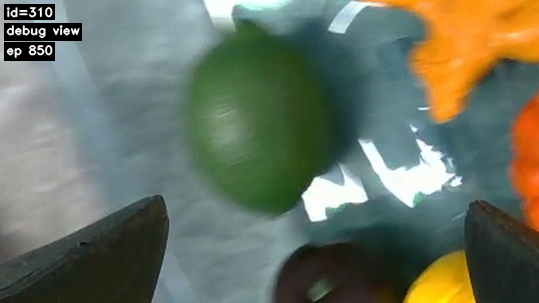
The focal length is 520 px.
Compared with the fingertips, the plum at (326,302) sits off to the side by 0.4 centimetres right.
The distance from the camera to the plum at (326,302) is 22.3 centimetres.
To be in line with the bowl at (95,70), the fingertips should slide 13.7 centimetres left.
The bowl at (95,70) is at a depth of 31.3 centimetres.
